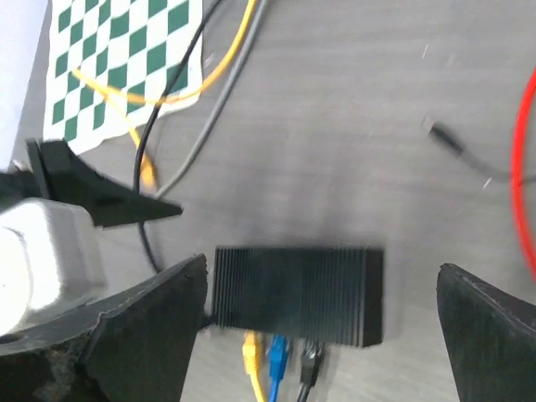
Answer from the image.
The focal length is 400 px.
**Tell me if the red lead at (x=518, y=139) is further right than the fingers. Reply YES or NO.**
YES.

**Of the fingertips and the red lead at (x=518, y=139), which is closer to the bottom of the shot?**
The fingertips.

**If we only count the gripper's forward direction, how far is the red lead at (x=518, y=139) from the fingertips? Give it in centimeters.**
10.5 cm.

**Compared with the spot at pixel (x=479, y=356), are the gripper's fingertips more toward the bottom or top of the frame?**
Top.

